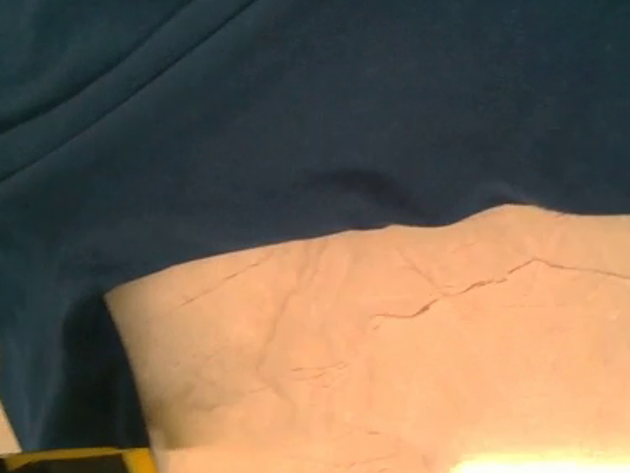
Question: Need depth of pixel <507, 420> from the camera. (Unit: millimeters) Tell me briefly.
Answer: The image puts pixel <507, 420> at a depth of 220 mm.

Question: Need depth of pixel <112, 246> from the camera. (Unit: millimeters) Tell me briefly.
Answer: The image puts pixel <112, 246> at a depth of 335 mm.

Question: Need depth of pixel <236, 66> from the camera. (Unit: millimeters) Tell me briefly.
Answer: The image puts pixel <236, 66> at a depth of 264 mm.

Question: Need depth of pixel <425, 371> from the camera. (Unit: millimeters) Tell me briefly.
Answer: The image puts pixel <425, 371> at a depth of 238 mm.

